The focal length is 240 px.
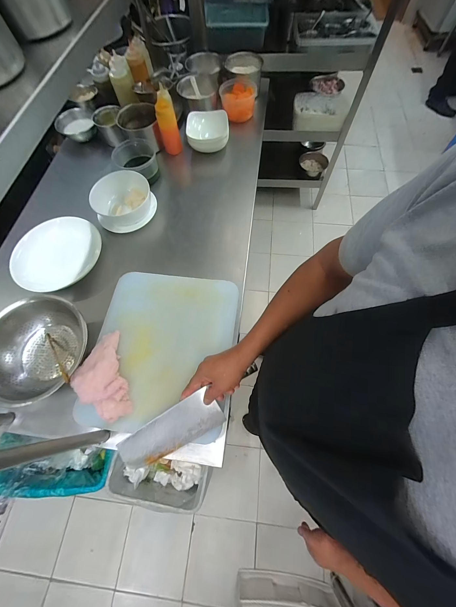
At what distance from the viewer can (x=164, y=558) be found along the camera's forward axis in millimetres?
1142

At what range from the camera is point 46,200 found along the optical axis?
955mm

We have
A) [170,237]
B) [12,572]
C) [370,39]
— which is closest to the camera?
[170,237]

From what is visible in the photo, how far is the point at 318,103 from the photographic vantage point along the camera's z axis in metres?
1.390

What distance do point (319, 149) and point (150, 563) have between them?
2447 millimetres

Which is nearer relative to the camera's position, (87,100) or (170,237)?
(170,237)

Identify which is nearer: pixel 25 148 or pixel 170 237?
pixel 170 237

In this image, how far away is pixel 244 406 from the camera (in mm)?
1349

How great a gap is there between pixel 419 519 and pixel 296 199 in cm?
189.0

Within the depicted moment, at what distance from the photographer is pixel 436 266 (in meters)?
0.172

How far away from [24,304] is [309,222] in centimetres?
175.4

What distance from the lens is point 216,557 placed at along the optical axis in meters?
1.160

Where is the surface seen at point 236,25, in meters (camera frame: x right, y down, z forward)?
(0.037, -1.183, 0.980)

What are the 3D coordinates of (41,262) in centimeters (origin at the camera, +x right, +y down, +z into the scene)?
(-50.6, -11.3, 65.8)

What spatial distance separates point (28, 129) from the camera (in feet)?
3.303

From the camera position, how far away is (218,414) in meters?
0.514

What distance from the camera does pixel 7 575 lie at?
43.18 inches

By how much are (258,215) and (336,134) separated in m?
0.665

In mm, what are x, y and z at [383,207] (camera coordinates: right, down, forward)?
(181, -112, 274)

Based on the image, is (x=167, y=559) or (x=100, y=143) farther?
(x=167, y=559)

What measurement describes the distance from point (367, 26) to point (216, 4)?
704 mm

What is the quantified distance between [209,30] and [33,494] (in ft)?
6.365

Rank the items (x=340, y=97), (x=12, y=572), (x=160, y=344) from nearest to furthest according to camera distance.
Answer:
(x=160, y=344) < (x=12, y=572) < (x=340, y=97)
